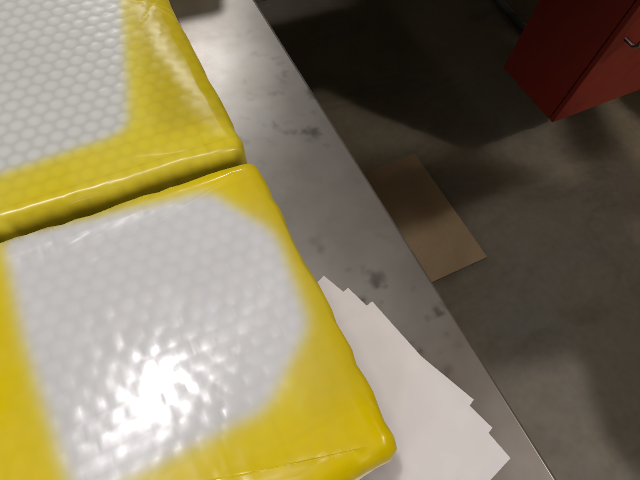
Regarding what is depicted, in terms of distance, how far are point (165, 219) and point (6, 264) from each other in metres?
0.09

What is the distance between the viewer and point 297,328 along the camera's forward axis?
0.838ft

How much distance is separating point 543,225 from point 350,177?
108.1 centimetres

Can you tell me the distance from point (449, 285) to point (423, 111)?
57.3 centimetres

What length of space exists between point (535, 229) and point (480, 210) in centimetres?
15.3

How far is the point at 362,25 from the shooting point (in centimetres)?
160.6

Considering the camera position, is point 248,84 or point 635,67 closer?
point 248,84

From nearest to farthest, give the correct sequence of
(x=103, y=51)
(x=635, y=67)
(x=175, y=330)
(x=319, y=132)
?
1. (x=175, y=330)
2. (x=103, y=51)
3. (x=319, y=132)
4. (x=635, y=67)

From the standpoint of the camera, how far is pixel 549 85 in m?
1.15

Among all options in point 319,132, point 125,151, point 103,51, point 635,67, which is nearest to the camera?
point 125,151

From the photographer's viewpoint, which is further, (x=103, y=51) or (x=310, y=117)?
(x=310, y=117)

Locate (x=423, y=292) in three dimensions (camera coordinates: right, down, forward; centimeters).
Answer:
(7.2, 3.7, 33.0)

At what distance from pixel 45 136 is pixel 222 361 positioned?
7.31 inches

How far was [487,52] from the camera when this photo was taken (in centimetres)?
159.2

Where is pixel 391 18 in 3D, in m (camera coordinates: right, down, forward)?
(0.248, -0.768, 1.635)

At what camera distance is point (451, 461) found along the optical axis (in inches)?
10.98

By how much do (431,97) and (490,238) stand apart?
0.51 meters

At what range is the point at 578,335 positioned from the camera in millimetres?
1139

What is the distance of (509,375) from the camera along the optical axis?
42.51 inches

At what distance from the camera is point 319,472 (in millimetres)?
223

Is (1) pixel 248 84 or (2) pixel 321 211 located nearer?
(2) pixel 321 211

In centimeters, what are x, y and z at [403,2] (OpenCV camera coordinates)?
(29.8, -84.6, 168.1)

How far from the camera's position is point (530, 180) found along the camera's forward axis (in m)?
1.35
